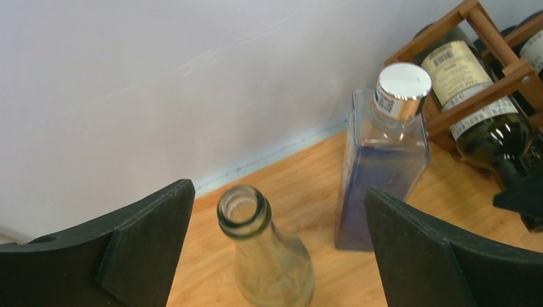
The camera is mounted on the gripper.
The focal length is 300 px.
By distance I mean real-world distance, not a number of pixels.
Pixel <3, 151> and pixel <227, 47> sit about 28 centimetres from each other.
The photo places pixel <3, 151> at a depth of 33 centimetres.
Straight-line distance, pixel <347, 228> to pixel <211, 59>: 26 centimetres.
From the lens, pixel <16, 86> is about 29 centimetres away.
